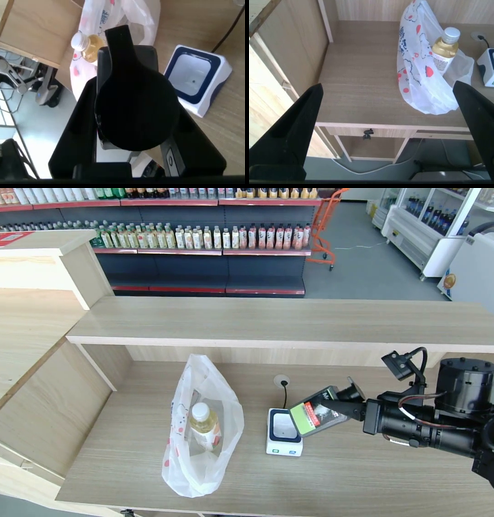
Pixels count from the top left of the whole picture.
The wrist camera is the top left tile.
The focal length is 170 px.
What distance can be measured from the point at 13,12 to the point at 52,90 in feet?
4.273

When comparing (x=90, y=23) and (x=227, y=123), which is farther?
(x=90, y=23)

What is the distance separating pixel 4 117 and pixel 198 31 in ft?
10.582

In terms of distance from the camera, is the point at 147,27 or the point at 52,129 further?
the point at 52,129

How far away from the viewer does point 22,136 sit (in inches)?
92.14

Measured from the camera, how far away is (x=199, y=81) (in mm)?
298

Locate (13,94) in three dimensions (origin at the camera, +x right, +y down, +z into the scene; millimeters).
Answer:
(-2016, 52, 2910)

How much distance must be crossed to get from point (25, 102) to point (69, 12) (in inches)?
93.30

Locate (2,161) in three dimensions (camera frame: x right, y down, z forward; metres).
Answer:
(-0.361, 0.209, 0.471)

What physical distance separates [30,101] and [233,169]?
269.4cm

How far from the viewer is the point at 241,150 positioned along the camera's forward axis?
0.949ft

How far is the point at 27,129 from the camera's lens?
90.41 inches

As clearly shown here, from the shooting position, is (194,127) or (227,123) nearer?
(194,127)

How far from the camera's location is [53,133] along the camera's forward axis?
6.198ft

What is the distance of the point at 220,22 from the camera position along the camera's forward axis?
36.0 centimetres

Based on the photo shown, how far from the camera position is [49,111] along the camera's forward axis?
6.740 feet

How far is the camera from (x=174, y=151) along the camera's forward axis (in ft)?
0.258
